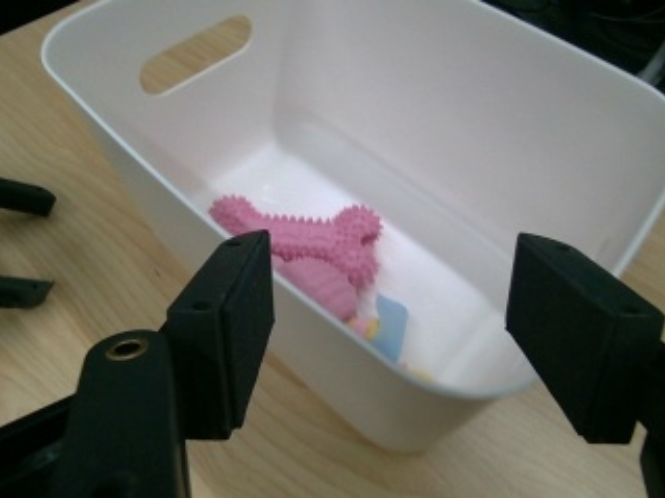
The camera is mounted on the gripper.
What is the depth value of pixel (x=63, y=117), in centimeters? approx. 40 centimetres
Please tell me the depth of the pink spiky toy at (x=315, y=253) as seen from the camera. (Unit: centimeters) approx. 28 centimetres
Report the point-to-point distance between the pink spiky toy at (x=315, y=253) and pixel (x=228, y=351). (Unit: centimeters) approx. 21 centimetres
distance camera pixel (x=228, y=351)
(Unit: centimeters) approx. 7 centimetres
Tell me the distance from the camera to pixel (x=113, y=28). (Unit: centimeters) approx. 24 centimetres
Pick the farther one: pixel (x=645, y=78) or pixel (x=286, y=236). pixel (x=645, y=78)
In this picture, how far from the camera is pixel (x=651, y=353), in centimeters? approx. 7 centimetres
